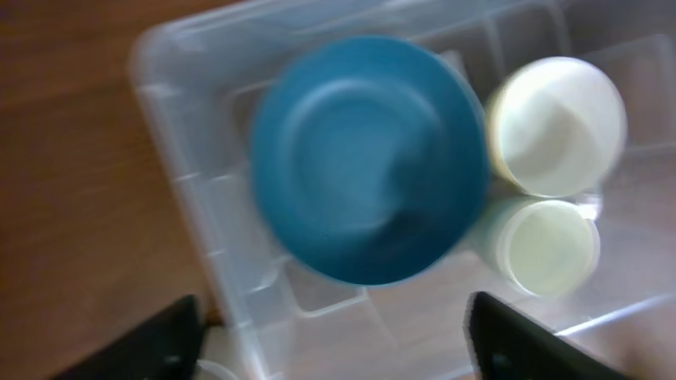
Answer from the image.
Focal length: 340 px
the blue bowl est. width (centimetres): 19.9
spatial distance the blue bowl at x=370, y=162 to the container at x=322, y=330 (centimetres): 18.8
the container at x=322, y=330 camera range (centimetres): 36.7
